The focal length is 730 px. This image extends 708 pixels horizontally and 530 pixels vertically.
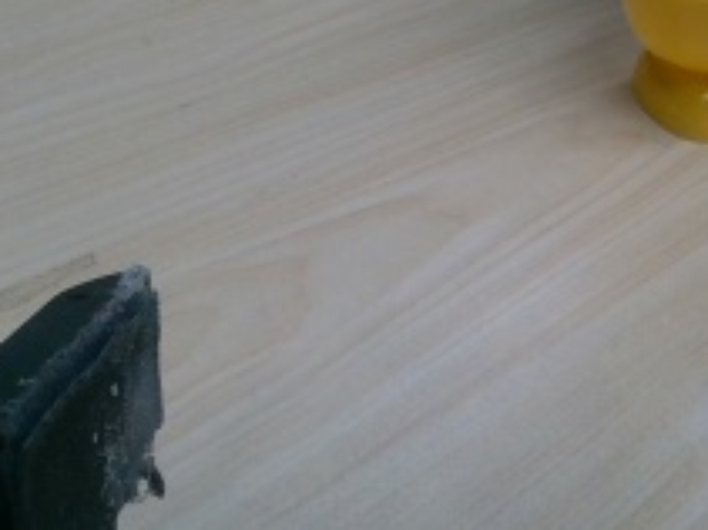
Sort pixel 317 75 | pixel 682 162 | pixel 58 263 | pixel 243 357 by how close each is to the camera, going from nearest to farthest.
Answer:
pixel 243 357, pixel 58 263, pixel 682 162, pixel 317 75

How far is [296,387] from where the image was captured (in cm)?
19.4

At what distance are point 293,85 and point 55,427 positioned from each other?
23.4cm

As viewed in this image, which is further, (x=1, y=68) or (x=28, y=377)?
(x=1, y=68)

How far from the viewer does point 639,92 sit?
274 mm

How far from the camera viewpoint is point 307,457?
0.18m

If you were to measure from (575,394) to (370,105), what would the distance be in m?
0.14

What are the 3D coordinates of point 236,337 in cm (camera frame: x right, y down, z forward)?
(-3.3, 2.0, 20.5)

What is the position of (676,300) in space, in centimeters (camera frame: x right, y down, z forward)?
(9.6, 1.0, 21.3)

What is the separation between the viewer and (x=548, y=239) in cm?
23.0

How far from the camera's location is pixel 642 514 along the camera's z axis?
0.17 m

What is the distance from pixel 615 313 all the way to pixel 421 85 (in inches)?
4.92

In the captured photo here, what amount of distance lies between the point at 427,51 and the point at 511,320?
14.2 centimetres

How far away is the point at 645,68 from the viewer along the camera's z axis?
267 millimetres

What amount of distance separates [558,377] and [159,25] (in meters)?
0.23

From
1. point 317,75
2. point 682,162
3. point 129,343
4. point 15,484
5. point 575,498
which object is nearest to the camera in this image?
point 15,484

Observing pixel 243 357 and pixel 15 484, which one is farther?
pixel 243 357

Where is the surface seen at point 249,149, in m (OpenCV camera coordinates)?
(-0.037, -0.041, 0.260)

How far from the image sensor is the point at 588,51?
30.4 centimetres

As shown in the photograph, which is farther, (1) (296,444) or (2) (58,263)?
(2) (58,263)

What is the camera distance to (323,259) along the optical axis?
22.4 centimetres

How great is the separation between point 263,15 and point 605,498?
0.25 m

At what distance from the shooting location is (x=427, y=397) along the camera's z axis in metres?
0.19
